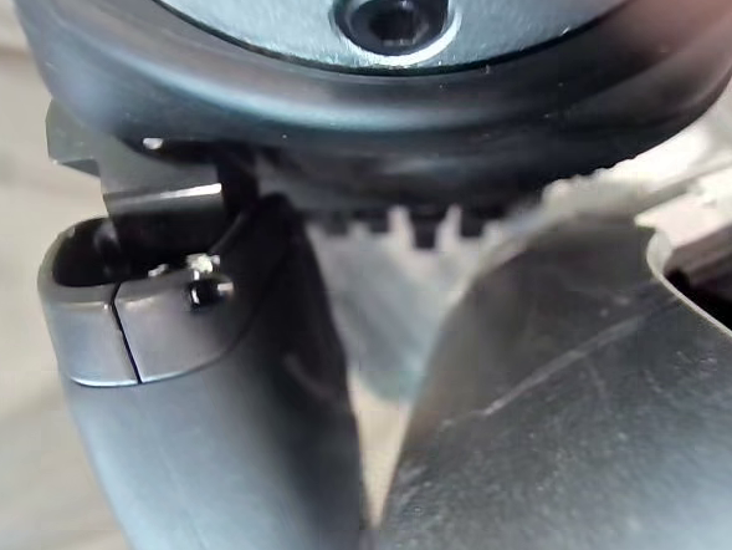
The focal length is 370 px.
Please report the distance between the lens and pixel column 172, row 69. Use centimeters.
4 cm
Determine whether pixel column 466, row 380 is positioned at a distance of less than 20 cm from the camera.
yes
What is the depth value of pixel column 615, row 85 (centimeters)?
4 cm
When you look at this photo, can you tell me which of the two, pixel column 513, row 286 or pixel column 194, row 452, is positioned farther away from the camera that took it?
pixel column 513, row 286
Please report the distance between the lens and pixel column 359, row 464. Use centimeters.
7 cm
